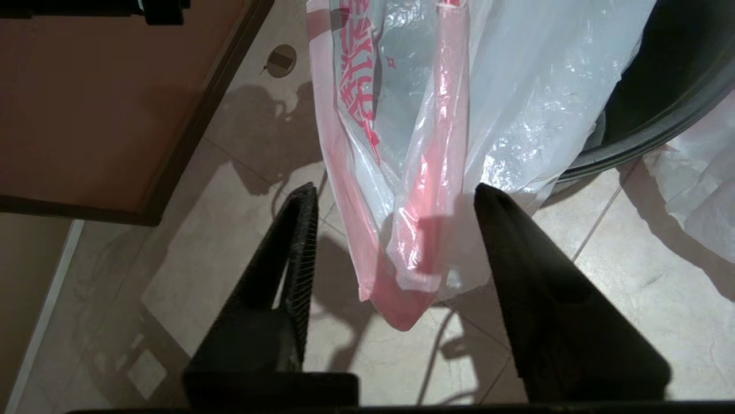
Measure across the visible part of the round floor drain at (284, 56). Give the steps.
Real size ≈ 5.7 cm
Endpoints: (272, 76), (291, 46)
Apparent size = sqrt((291 - 272)^2 + (76 - 46)^2) = 36 px
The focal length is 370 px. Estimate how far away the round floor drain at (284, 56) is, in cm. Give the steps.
Depth = focal length * real size / apparent size = 370 * 5.7 / 36 = 58.6 cm
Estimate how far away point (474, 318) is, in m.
0.446
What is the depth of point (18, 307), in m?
0.750
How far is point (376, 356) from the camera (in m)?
0.486
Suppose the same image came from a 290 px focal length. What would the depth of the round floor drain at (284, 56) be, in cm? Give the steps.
Depth = focal length * real size / apparent size = 290 * 5.7 / 36 = 45.9 cm
